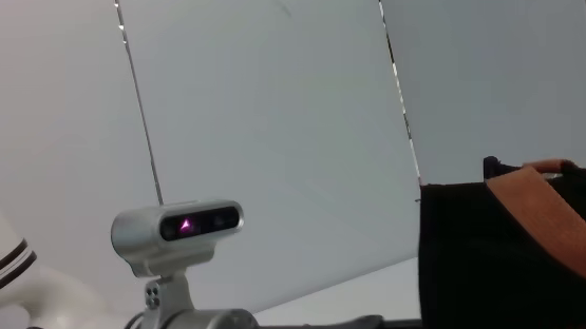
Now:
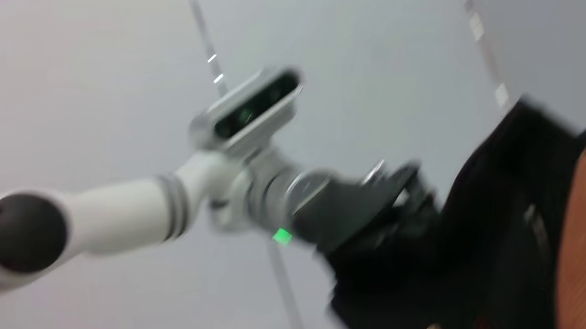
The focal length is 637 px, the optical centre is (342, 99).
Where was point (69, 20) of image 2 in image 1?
out of view
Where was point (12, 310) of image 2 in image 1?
out of view
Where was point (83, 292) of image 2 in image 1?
out of view
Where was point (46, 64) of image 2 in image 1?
out of view
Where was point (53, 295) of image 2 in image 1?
out of view
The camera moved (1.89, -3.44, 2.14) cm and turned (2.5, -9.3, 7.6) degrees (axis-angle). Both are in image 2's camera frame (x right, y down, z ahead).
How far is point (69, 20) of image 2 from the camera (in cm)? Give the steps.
Same point in image 1: out of view, so can't triangulate
Estimated depth: about 84.6 cm
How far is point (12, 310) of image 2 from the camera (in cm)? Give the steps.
Same point in image 1: out of view, so can't triangulate
Estimated depth: about 78.9 cm
